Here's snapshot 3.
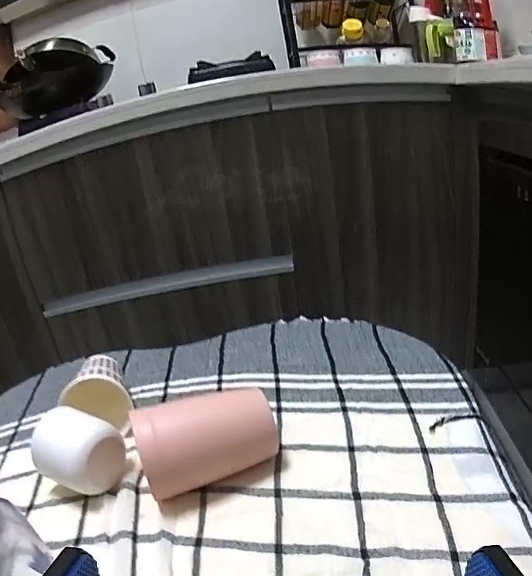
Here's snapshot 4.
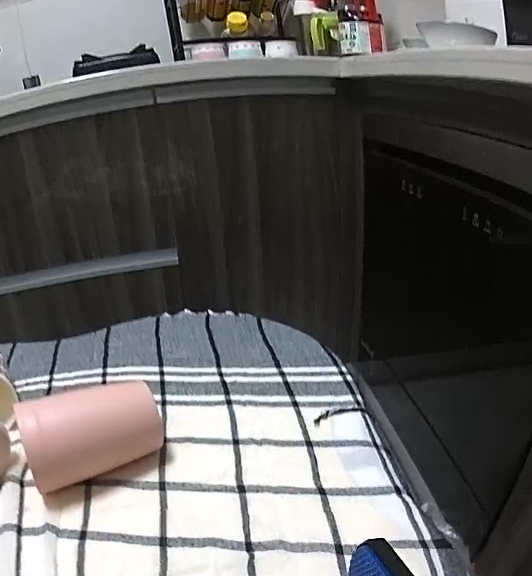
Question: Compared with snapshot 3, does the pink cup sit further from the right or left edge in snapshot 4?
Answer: right

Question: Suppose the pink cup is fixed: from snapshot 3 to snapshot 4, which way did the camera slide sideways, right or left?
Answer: right

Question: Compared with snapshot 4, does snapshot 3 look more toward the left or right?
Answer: left

